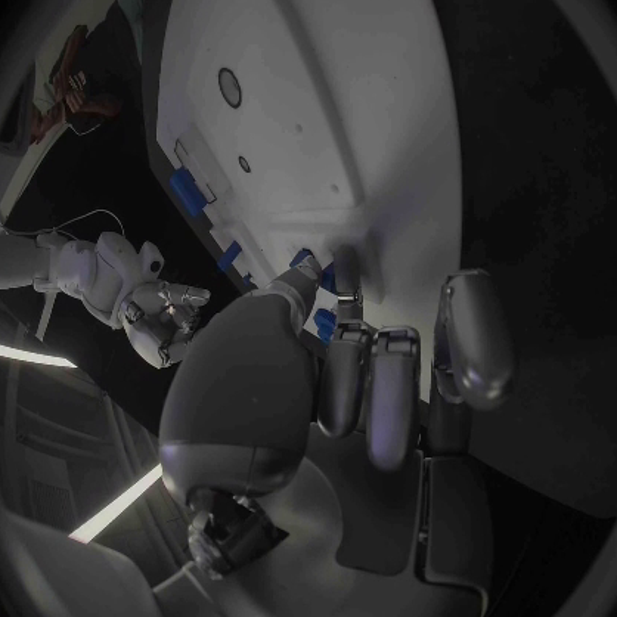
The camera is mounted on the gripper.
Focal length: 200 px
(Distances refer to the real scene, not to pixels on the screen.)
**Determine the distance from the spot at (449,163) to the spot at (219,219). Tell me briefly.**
Roughly 12.6 in.

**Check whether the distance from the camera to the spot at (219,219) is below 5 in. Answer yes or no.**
No.

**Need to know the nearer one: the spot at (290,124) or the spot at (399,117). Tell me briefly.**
Looks like the spot at (399,117).

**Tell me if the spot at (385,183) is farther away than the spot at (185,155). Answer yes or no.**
No.

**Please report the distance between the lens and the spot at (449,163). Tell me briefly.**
Roughly 2.3 in.

